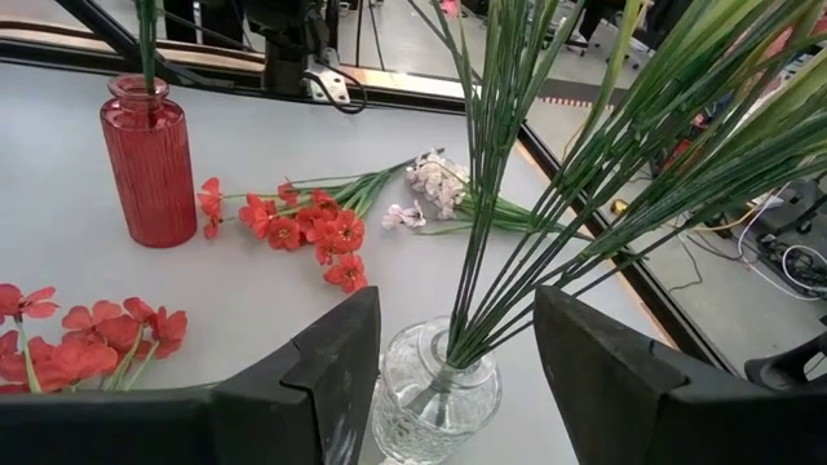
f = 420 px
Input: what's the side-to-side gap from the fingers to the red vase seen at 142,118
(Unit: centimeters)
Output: 20.0 centimeters left
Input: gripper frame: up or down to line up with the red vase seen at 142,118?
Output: up
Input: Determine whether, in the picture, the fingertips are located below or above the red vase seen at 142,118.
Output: below
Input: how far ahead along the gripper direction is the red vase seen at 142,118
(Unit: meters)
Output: ~0.199 meters
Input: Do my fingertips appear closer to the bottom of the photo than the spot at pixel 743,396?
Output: no
